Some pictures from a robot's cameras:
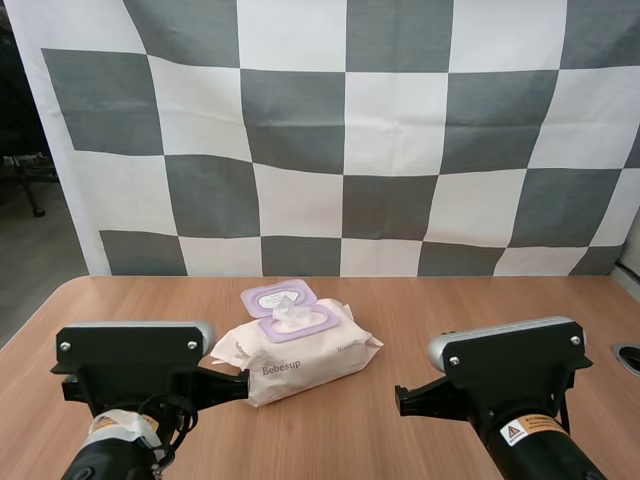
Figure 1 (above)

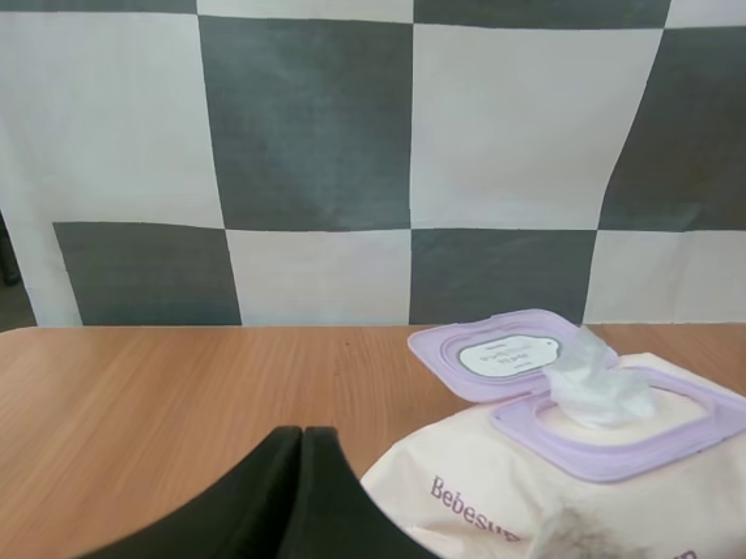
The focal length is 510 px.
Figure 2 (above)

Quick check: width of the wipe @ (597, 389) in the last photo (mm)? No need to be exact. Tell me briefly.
roughly 42 mm

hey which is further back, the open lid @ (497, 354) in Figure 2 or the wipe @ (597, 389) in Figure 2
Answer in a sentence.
The open lid sits farther back.

